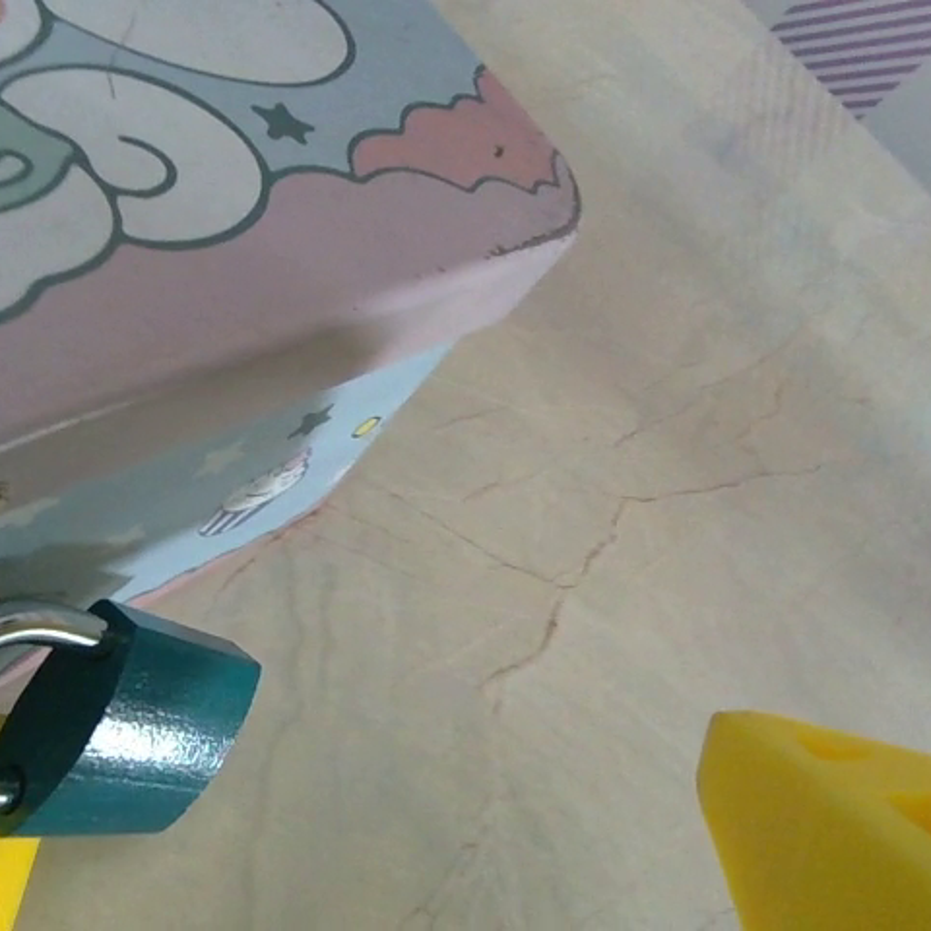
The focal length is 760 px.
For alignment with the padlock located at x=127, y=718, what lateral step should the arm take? For the fingers to line up with the padlock located at x=127, y=718, the hand should shift 0.025 m left.
